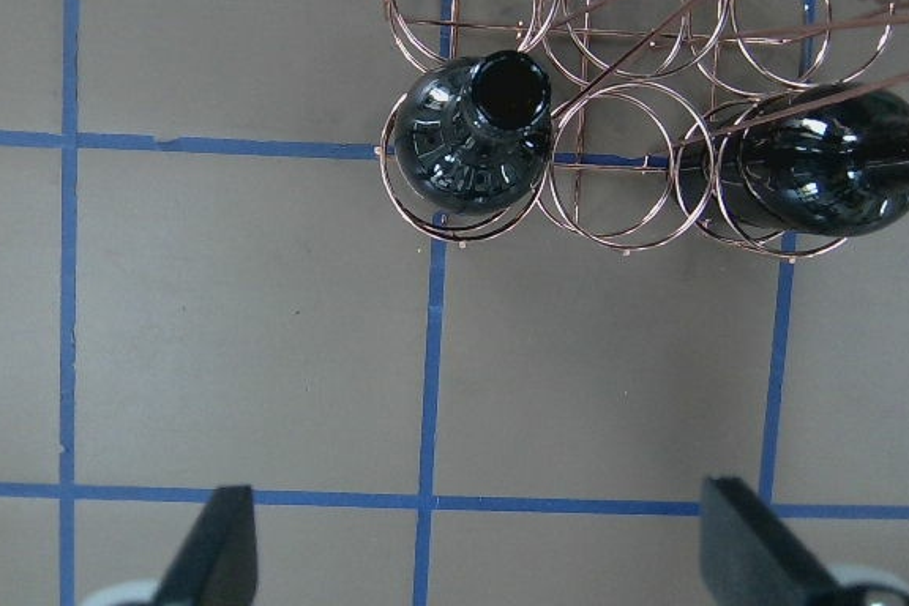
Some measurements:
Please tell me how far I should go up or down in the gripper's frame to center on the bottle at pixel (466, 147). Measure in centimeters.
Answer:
up: 7.8
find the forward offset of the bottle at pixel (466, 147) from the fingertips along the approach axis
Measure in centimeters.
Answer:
14.3
